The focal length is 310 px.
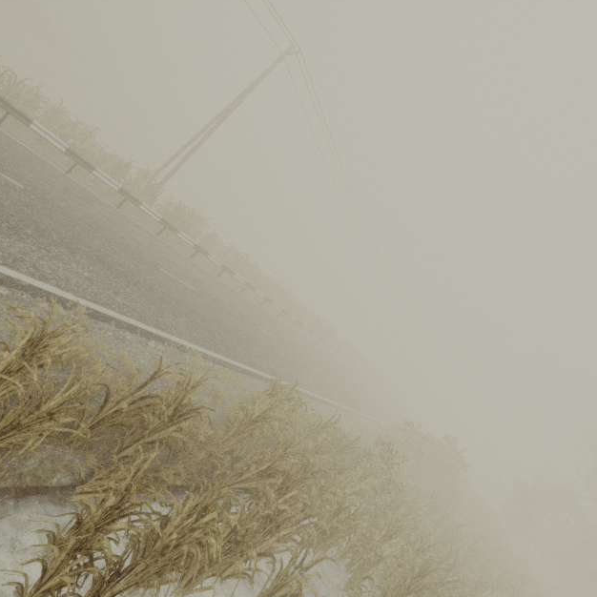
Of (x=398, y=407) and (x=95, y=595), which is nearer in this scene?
(x=95, y=595)

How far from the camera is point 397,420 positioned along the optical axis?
1213 inches

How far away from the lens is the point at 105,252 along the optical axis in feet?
28.1

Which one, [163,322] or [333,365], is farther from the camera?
[333,365]

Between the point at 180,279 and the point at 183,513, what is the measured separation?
29.7 feet

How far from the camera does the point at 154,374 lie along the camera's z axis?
3.96 metres

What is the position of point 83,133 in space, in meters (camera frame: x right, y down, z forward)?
(-8.55, -6.53, 12.17)

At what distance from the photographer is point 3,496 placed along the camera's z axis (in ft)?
11.5

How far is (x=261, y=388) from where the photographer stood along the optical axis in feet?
35.3

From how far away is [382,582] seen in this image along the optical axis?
21.1 ft

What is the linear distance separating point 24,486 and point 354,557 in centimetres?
699

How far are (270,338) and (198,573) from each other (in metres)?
11.5

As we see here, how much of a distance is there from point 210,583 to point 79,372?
3.90m

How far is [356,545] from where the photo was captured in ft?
23.9

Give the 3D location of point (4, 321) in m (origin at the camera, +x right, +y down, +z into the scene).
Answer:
(-4.66, 0.37, 4.84)

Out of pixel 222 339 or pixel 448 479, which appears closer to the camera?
pixel 222 339

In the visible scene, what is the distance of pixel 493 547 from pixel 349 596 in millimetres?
14755

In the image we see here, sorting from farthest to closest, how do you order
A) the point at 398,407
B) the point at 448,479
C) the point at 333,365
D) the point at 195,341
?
the point at 398,407 > the point at 333,365 > the point at 448,479 > the point at 195,341

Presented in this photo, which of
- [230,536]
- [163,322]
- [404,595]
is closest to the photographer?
[230,536]

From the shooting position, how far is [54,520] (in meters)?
3.81

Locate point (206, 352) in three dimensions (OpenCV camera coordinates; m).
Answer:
(-2.77, 1.62, 9.16)

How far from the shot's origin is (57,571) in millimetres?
2970
